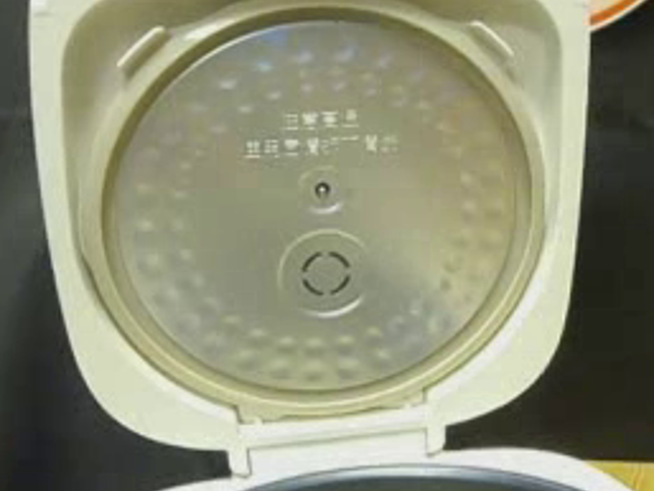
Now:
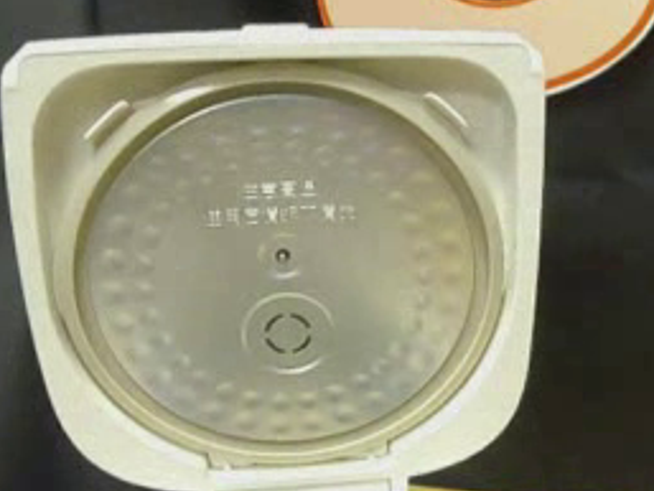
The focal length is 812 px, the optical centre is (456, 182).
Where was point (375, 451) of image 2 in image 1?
[412, 399]
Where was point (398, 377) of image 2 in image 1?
[436, 320]
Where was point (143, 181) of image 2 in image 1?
[179, 111]
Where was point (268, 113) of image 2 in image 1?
[312, 39]
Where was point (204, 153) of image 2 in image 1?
[244, 81]
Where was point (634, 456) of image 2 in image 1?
[649, 411]
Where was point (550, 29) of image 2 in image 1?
out of view
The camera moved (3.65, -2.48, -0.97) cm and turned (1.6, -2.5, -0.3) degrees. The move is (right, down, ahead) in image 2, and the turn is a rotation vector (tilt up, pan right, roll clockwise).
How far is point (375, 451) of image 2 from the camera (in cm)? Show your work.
Same point in image 1: (412, 399)
Lens distortion: too large to triangulate
Depth ~ 40.9 cm
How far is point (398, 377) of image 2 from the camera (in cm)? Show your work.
Same point in image 1: (436, 320)
Lens distortion: too large to triangulate
Depth ~ 40.3 cm
